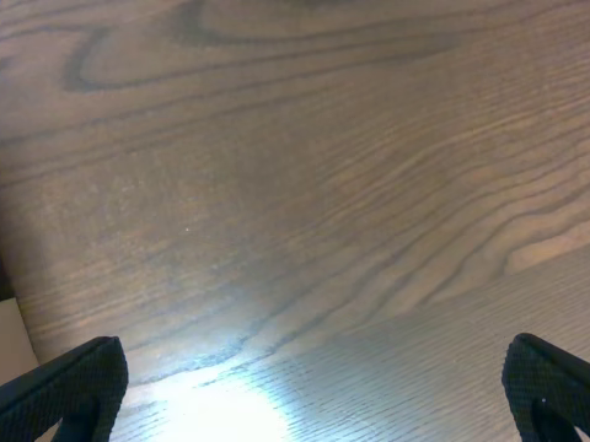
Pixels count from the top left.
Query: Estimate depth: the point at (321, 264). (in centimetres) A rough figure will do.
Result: ~32 centimetres
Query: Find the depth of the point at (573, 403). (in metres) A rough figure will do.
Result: ~0.07 metres
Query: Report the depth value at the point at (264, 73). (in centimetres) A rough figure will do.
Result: ~31 centimetres
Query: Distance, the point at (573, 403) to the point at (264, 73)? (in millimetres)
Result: ~293 millimetres
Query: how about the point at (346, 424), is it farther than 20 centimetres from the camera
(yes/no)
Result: Yes
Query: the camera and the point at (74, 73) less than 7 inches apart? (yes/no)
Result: No
